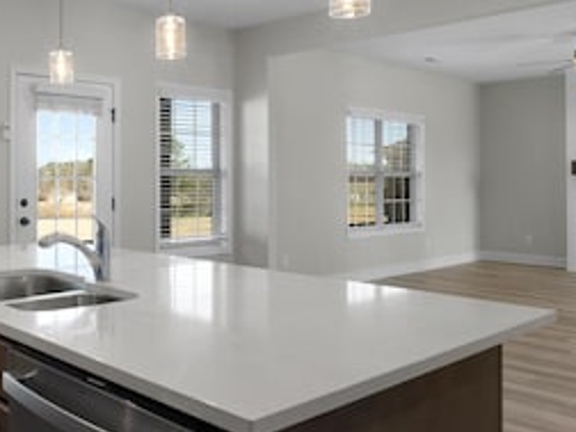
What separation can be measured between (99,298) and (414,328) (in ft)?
3.26

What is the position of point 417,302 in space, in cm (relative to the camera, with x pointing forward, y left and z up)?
(202, -34, -25)

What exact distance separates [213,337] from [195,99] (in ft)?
16.1

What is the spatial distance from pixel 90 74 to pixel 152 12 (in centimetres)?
94

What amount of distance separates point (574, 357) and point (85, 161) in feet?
12.4

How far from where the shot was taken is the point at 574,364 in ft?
16.2

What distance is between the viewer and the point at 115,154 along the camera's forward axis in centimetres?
528

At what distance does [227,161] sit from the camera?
646cm

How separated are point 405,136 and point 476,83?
6.79 feet

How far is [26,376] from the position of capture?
4.63 ft

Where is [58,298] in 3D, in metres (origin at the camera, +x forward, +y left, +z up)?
(2.05, 0.77, -0.28)

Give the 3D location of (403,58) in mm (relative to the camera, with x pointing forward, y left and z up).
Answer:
(8275, -1263, 1891)

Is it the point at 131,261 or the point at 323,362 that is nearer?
the point at 323,362

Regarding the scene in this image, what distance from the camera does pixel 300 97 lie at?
6.96m

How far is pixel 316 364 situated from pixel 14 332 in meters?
0.70

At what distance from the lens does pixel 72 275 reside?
2.28 meters

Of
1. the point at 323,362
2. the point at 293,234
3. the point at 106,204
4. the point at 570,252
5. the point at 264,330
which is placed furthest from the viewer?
the point at 570,252

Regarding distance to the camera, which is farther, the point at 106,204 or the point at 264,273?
the point at 106,204

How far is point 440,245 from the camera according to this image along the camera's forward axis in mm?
9786

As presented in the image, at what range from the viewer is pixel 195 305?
1870 mm

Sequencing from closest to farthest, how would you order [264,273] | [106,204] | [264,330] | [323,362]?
[323,362] < [264,330] < [264,273] < [106,204]

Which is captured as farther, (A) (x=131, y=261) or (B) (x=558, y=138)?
(B) (x=558, y=138)

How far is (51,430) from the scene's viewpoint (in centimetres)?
132
